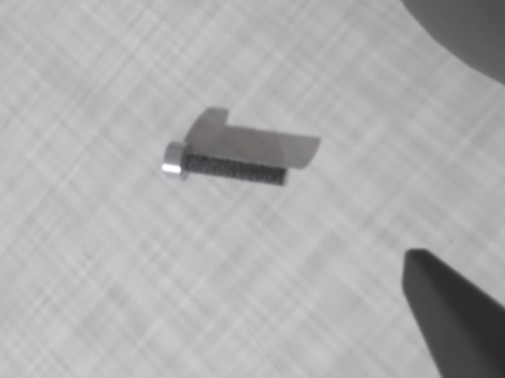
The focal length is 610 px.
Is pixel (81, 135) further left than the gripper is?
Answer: Yes
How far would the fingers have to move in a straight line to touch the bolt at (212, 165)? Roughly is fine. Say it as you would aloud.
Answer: Nine centimetres
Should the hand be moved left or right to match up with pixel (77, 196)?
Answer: Left
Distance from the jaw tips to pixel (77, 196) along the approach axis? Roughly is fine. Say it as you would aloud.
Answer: Eleven centimetres
